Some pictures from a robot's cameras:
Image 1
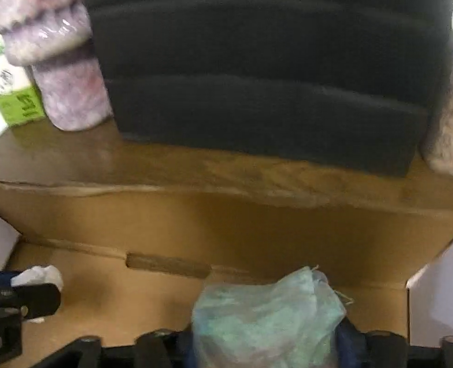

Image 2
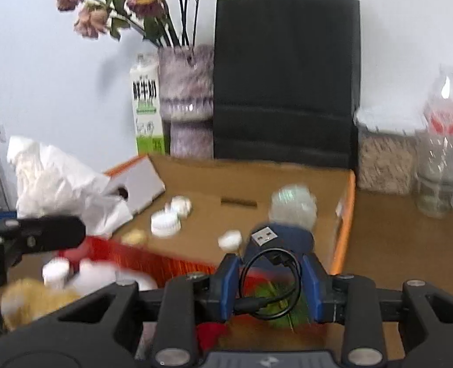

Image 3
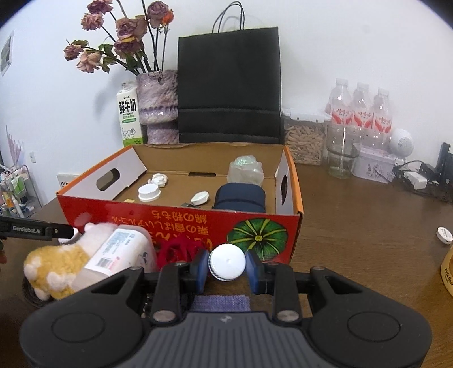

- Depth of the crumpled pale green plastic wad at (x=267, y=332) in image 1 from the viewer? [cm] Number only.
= 10.3
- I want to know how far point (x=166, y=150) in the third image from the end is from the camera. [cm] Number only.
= 30.2
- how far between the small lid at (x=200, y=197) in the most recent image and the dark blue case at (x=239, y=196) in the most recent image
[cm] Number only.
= 7.1
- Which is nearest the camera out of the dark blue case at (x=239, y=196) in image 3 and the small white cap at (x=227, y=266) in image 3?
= small white cap
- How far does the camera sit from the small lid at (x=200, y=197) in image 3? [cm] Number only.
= 32.6
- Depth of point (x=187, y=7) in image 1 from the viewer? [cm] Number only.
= 21.4
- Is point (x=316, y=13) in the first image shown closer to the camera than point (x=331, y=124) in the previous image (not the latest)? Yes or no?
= yes
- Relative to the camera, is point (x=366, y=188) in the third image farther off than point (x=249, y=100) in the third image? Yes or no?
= no
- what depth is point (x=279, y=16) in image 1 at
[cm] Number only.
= 19.9
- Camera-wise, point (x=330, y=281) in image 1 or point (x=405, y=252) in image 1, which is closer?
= point (x=405, y=252) in image 1
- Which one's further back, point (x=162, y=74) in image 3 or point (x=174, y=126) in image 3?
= point (x=174, y=126) in image 3
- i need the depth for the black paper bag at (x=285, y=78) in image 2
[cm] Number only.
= 51.4
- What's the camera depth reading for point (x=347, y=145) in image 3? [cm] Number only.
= 41.5
